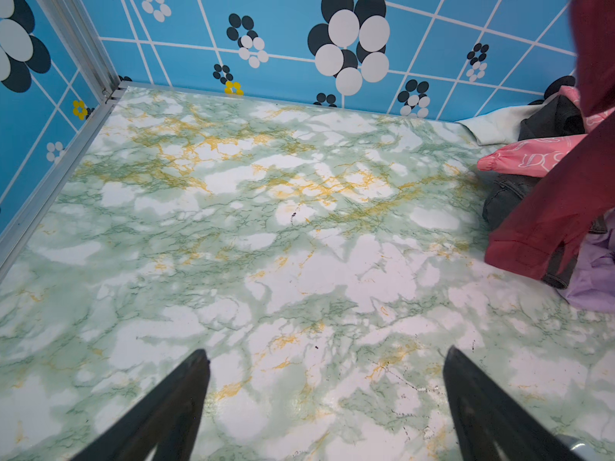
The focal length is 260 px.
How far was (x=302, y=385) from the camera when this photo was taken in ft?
0.938

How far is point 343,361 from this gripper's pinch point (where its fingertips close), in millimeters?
227

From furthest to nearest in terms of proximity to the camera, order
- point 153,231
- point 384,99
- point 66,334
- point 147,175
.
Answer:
point 384,99 → point 147,175 → point 153,231 → point 66,334

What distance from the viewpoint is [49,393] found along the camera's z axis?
26.9 centimetres

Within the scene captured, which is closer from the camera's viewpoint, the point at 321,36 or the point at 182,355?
the point at 182,355

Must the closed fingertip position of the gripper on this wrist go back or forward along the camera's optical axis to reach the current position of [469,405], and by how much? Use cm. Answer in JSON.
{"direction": "back", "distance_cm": 1.9}

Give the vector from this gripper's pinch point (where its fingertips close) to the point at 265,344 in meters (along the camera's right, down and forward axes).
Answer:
(-0.050, 0.074, 0.206)

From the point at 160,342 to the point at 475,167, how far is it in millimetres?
568

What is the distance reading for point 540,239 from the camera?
0.284 m

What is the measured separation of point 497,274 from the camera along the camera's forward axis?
1.216 feet

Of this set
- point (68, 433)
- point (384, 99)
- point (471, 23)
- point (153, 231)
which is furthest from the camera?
point (384, 99)

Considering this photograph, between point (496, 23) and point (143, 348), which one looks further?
point (496, 23)

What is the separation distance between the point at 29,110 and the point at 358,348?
0.562 m

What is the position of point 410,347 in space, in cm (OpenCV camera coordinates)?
(12.6, 13.2, 31.3)

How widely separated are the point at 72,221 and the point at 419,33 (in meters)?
0.609

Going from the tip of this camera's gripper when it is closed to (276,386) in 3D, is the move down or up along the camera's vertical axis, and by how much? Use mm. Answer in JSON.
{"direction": "down", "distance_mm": 108}

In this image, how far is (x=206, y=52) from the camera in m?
0.479

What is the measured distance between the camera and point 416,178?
1.474 ft

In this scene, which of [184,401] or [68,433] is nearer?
[184,401]

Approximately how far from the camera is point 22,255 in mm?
328

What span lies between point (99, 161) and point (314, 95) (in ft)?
1.301

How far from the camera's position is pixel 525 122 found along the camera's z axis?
0.531 m

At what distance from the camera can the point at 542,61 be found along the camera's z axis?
18.41 inches

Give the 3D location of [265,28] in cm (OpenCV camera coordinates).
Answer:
(-7.3, -33.4, 44.4)

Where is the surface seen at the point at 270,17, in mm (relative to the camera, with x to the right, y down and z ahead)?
(-63, -343, 430)

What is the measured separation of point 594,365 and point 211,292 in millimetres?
496

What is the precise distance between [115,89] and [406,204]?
59.1 cm
